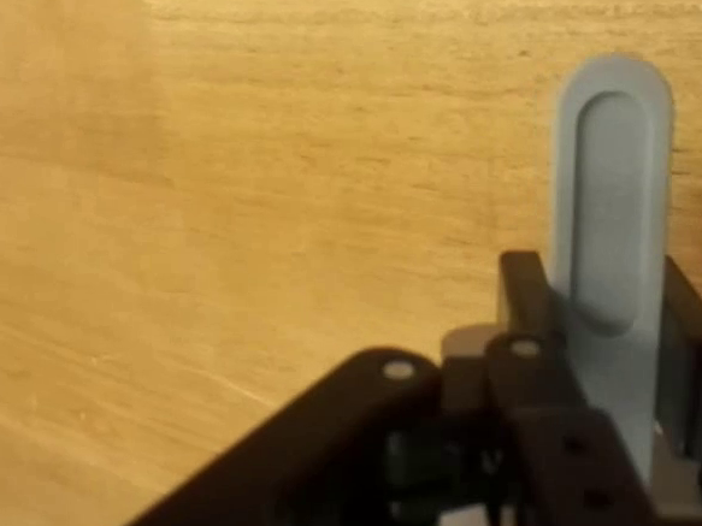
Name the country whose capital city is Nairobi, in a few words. Kenya
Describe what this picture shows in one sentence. A dark mechanical gripper is beside a long grey piece with a rounded end and a recessed oval, above a light brown wooden surface.
How far is point column 249, row 275 to the handle at column 613, row 206? Report lengths in centimetres. Digits only. 22.1
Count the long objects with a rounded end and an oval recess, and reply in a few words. Just one
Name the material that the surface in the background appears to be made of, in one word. Wood
Could you estimate how much farther point column 224, row 364 is from the camera than the handle at column 613, row 206? Report lengths in centimetres. Digits only. 23.0
